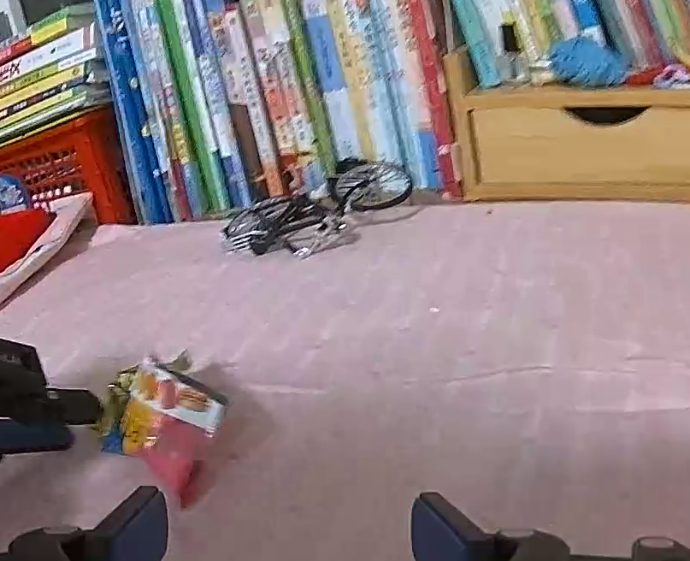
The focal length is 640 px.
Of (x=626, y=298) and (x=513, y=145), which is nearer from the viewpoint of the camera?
(x=626, y=298)

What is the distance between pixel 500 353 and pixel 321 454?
109mm

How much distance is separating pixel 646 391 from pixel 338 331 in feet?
0.59

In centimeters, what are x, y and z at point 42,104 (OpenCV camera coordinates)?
(-32.7, -20.2, 62.8)

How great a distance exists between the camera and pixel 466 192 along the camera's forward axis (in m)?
0.56

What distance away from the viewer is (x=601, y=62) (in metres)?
0.48

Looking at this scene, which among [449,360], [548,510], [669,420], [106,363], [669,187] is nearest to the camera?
[548,510]

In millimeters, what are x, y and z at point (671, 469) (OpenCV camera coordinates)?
(132, 72, 222)

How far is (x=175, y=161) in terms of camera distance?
647mm

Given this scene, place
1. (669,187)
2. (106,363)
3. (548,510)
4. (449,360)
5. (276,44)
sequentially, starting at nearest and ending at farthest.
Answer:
(548,510), (449,360), (106,363), (669,187), (276,44)

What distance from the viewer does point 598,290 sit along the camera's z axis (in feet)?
1.18

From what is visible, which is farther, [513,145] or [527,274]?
[513,145]

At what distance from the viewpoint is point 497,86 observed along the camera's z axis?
54.2 cm

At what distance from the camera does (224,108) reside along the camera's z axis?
0.62 m

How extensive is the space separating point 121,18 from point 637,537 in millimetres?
616

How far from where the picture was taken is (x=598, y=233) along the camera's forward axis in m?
0.43

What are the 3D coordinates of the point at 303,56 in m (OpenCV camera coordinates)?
(-0.038, -0.218, 0.592)

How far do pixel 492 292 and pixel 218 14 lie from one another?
0.40m

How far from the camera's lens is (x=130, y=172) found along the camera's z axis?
0.66m

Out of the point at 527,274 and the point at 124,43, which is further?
the point at 124,43

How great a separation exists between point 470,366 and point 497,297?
0.247ft

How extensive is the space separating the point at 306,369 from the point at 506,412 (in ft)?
0.38

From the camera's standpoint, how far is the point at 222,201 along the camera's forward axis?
66.9 cm
